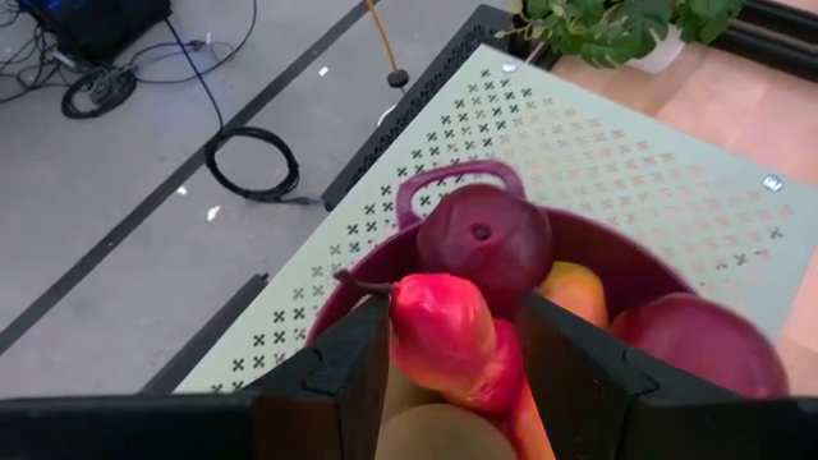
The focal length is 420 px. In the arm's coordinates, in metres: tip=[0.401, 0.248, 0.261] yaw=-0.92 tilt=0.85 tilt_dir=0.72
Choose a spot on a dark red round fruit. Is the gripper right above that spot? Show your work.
Dark red round fruit: pixel (486, 243)
Spot straight below the gripper: (450, 306)
Offset right in the picture ≈ 0.012 m
Offset up in the picture ≈ 0.020 m
Picture right, in the arm's axes = (cos(yaw), sin(yaw)) = (cos(-0.92), sin(-0.92)) = (0.606, -0.796)
Picture up, in the arm's axes = (-sin(yaw), cos(yaw)) = (0.796, 0.606)
Move = offset right * picture right + offset up * picture up = 0.012 * (0.606, -0.796) + 0.020 * (0.796, 0.606) = (0.023, 0.003) m
Target = tip + move = (0.401, 0.248) + (0.023, 0.003) = (0.424, 0.251) m
Distance to move = sqrt(0.023^2 + 0.003^2) = 0.023 m
Lined up (within 0.02 m)? 0.023 >= 0.02, so no
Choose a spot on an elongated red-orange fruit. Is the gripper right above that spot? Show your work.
Elongated red-orange fruit: pixel (445, 335)
Spot straight below the gripper: (450, 306)
Offset right in the picture ≈ -0.002 m
Offset up in the picture ≈ -0.009 m
Picture right, in the arm's axes = (cos(yaw), sin(yaw)) = (cos(-0.92), sin(-0.92)) = (0.606, -0.796)
Picture up, in the arm's axes = (-sin(yaw), cos(yaw)) = (0.796, 0.606)
Move = offset right * picture right + offset up * picture up = -0.002 * (0.606, -0.796) + (-0.009) * (0.796, 0.606) = (-0.008, -0.004) m
Target = tip + move = (0.401, 0.248) + (-0.008, -0.004) = (0.393, 0.244) m
Distance to move = sqrt((-0.008)^2 + (-0.004)^2) = 0.009 m
Lined up (within 0.02 m)? 0.009 < 0.02, so yes
